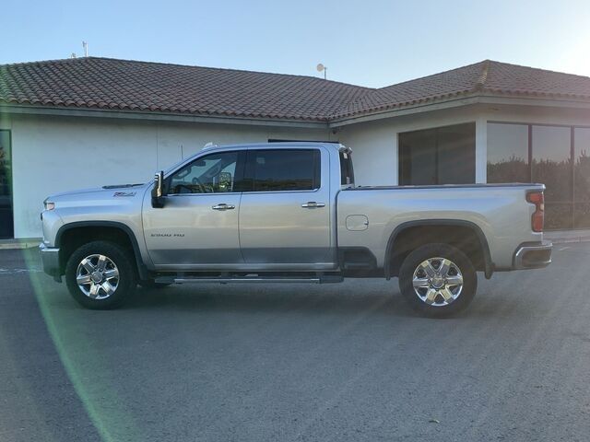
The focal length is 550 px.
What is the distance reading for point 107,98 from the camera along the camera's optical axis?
47.1 feet

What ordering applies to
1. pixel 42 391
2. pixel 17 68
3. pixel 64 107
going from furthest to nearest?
pixel 17 68
pixel 64 107
pixel 42 391

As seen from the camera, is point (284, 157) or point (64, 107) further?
point (64, 107)

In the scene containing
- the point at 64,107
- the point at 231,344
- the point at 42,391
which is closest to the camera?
the point at 42,391

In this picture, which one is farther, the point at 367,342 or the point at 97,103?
the point at 97,103

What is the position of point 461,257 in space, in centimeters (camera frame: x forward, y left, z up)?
(647, -195, -43)

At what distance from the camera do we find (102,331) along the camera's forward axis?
6.17 metres

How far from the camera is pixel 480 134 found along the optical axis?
46.7 feet

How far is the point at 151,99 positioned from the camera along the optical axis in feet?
49.4

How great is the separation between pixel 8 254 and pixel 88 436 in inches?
421

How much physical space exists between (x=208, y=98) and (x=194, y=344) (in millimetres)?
12032

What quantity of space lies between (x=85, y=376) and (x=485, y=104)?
1201 cm

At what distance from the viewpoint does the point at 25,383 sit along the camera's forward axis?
14.7ft

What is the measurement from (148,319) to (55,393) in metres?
2.51

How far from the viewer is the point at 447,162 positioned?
619 inches

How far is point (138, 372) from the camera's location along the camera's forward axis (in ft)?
15.6

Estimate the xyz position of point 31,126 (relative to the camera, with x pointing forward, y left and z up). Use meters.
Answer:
(13.91, 6.62, 2.38)

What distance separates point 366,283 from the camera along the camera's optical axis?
9164 millimetres

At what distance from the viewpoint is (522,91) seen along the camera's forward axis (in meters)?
13.2

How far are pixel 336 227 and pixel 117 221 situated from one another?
9.13ft

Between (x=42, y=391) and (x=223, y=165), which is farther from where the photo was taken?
(x=223, y=165)

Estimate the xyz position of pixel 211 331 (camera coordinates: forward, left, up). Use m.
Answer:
(6.15, 0.93, -1.22)

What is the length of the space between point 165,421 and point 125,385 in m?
0.83
